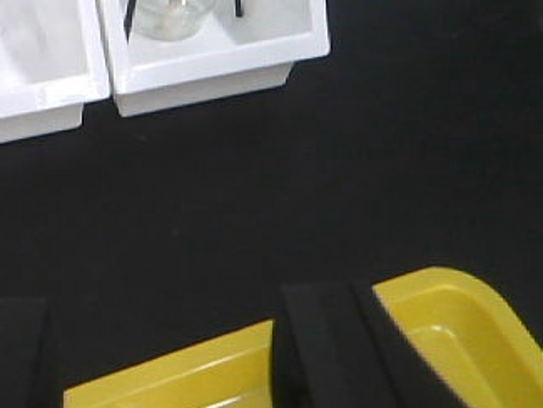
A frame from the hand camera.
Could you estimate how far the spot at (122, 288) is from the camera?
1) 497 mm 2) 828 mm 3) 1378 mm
1
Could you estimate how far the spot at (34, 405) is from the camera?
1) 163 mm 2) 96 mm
2
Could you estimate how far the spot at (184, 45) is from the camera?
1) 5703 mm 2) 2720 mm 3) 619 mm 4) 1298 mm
3
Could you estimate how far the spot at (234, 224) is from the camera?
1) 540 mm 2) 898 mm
1
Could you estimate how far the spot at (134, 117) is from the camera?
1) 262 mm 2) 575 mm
2
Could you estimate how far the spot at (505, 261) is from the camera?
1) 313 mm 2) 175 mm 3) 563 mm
3
